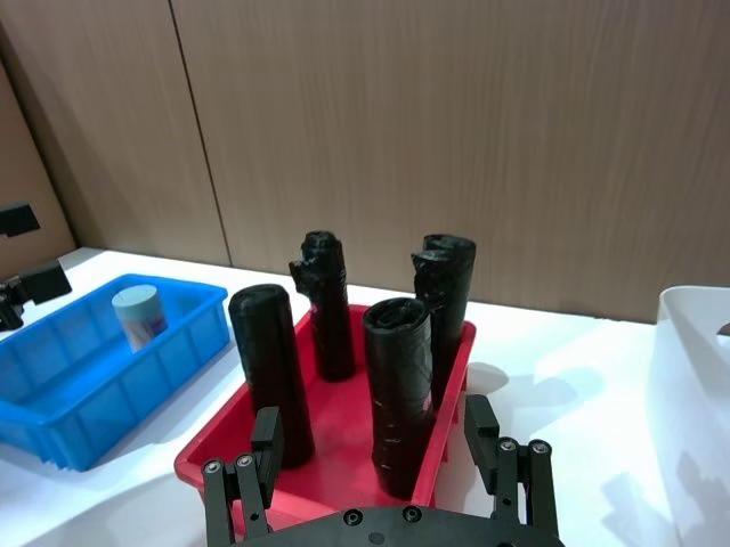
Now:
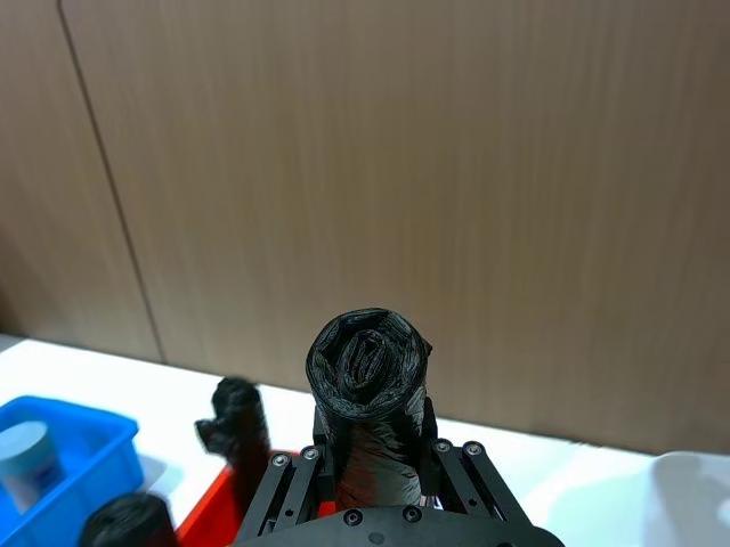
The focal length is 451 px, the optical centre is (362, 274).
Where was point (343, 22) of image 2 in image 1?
out of view
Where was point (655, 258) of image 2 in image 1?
[675, 141]
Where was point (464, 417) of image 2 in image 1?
[500, 301]
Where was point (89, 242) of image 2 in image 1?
[170, 155]
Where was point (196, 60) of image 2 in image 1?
out of view
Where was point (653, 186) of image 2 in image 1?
[676, 74]
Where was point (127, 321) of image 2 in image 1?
[200, 229]
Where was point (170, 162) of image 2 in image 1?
[247, 75]
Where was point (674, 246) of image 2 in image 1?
[693, 129]
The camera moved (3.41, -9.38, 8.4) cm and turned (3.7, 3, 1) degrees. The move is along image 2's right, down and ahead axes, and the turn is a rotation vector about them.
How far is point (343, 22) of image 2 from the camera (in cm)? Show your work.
Match in image 1: out of view, so can't triangulate
Estimated depth: about 39.6 cm
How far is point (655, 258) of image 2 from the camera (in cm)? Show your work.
Match in image 1: (675, 141)
Lens distortion: small
Without the rotation = (675, 141) rotated by (-3.7, -3, -1) degrees = (634, 171)
Shift in y = 171 - 258 = -87 px
Pixels from centre = 171 - 274 = -103 px
Depth = (focal length * move down - pixels from centre * move ahead) / shift = (451 * (-9.38) - (-103) * 8.4) / (-87) = (-4230.38 - (-865.2)) / (-87) = -3365.18 / (-87) = 38.7 cm
